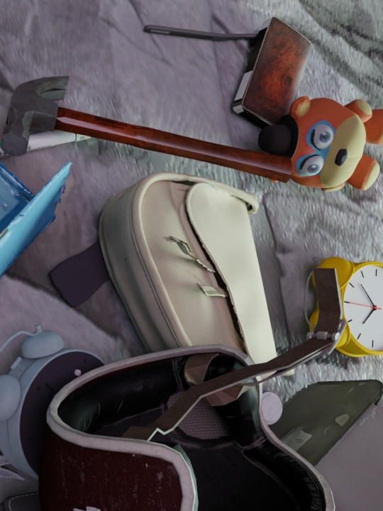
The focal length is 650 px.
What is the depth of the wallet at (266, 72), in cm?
77.3
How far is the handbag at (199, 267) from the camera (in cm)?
65.3
